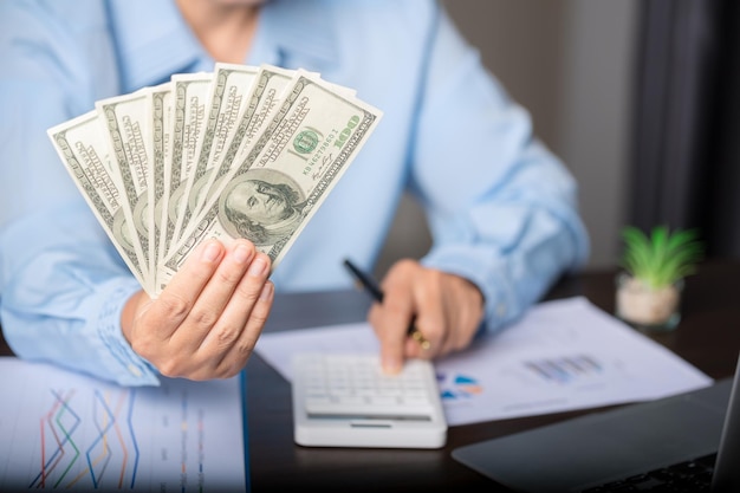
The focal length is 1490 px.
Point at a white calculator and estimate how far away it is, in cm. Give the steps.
Location: (365, 403)
Edges: (292, 393), (443, 414)
Apparent span = √((443 - 292)² + (414 - 393)²) = 152 px
True span ≈ 10.8 cm
Distance from the camera = focal length × true span / apparent span = 1490 × 10.8 / 152 = 105.9 cm
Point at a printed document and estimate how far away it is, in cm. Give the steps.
Location: (525, 364)
Edges: (259, 354), (709, 378)
Apparent span = √((709 - 259)² + (378 - 354)²) = 451 px
True span ≈ 35.9 cm
Distance from the camera = focal length × true span / apparent span = 1490 × 35.9 / 451 = 118.6 cm
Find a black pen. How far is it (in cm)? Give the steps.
Location: (378, 298)
Edges: (344, 259), (428, 348)
Apparent span = √((428 - 344)² + (348 - 259)²) = 122 px
True span ≈ 10.1 cm
Distance from the camera = focal length × true span / apparent span = 1490 × 10.1 / 122 = 123.4 cm
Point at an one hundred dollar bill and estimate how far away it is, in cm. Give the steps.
Location: (283, 172)
Edges: (162, 287), (354, 98)
Apparent span = √((354 - 162)² + (287 - 98)²) = 269 px
True span ≈ 17.0 cm
Distance from the camera = focal length × true span / apparent span = 1490 × 17.0 / 269 = 94.2 cm
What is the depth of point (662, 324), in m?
1.280
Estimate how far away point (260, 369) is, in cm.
114.1
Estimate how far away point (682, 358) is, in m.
1.208
